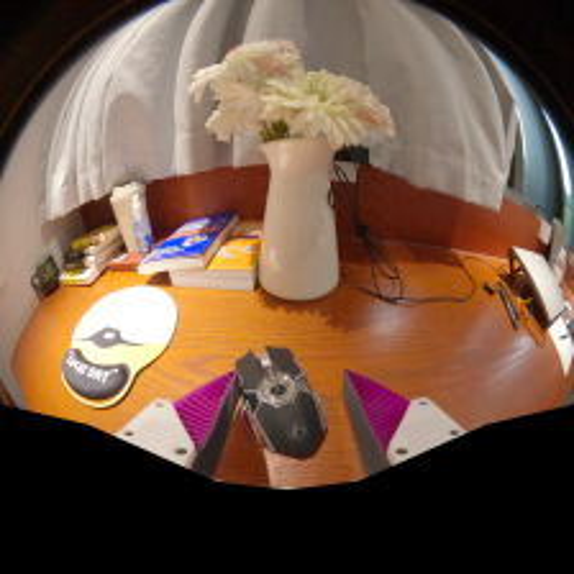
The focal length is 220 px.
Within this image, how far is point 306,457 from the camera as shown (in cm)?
15.2

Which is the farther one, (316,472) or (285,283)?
(285,283)

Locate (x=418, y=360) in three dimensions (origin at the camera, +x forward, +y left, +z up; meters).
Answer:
(0.231, -0.162, -0.091)

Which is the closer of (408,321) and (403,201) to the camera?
(408,321)

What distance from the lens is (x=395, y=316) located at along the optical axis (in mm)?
297

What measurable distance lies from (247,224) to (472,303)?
49.9 cm

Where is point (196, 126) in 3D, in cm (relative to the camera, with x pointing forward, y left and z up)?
(25.6, 14.1, 24.5)

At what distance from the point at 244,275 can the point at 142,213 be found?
0.880ft

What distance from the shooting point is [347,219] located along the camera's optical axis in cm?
48.2

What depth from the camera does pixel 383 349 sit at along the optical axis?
0.249 m

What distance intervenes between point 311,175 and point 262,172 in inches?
9.40

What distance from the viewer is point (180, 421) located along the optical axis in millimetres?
82

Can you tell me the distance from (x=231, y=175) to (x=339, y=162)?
251 mm

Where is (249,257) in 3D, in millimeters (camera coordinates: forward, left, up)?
(360, 61, 47)

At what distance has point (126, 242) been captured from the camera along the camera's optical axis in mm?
417

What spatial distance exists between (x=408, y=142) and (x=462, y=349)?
337mm

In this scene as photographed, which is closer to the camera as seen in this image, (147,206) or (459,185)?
(459,185)

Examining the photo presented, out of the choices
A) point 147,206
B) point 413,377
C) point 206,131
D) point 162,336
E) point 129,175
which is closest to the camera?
point 413,377

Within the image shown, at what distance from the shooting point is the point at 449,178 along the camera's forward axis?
276 mm

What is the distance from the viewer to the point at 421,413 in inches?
3.16

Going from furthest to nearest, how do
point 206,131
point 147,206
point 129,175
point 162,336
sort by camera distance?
point 147,206 → point 129,175 → point 206,131 → point 162,336

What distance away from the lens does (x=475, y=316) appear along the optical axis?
0.281 meters

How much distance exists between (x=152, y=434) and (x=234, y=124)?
0.925ft
